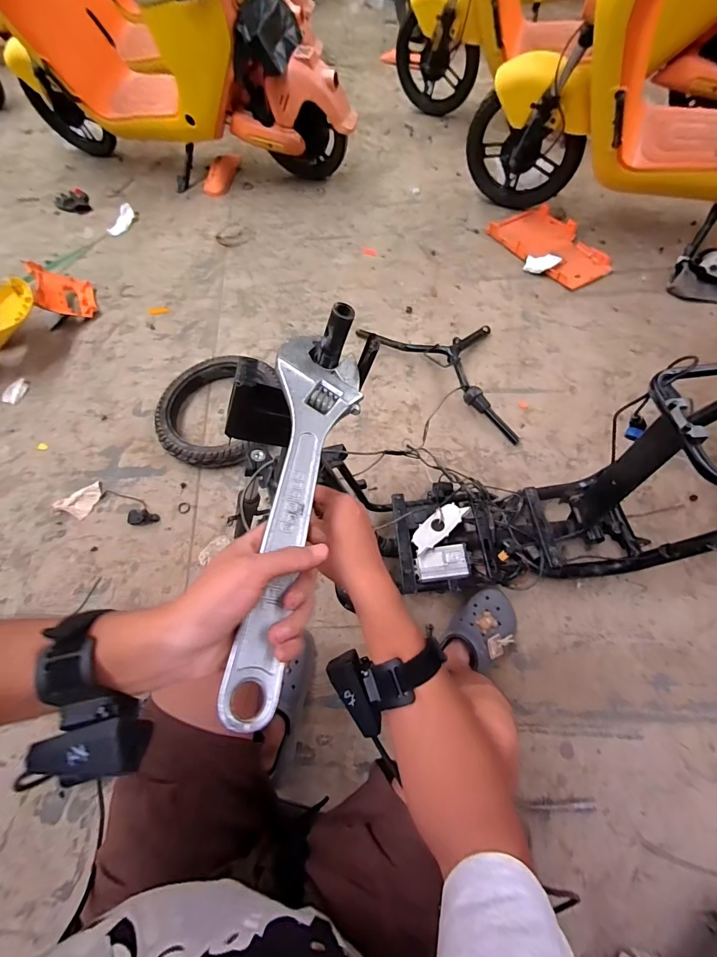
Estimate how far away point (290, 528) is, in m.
0.324
